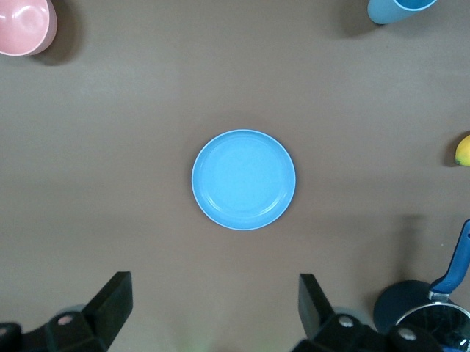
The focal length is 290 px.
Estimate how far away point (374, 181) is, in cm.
56.1
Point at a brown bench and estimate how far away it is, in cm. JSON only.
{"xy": [147, 103], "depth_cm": 54.4}
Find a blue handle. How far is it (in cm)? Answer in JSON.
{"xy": [454, 272], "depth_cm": 50.0}
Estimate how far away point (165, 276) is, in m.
0.622
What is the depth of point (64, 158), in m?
0.573
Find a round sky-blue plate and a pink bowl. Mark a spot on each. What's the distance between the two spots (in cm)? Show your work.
Round sky-blue plate: at (242, 180), depth ~ 56.3 cm
Pink bowl: at (25, 25), depth ~ 51.5 cm
Offset across the image ~ 48.9 cm
Depth offset = 56.3 - 51.5 = 4.8 cm
Total distance = sqrt(offset across the image**2 + depth offset**2) = sqrt(48.9**2 + 4.8**2) = 49.1 cm
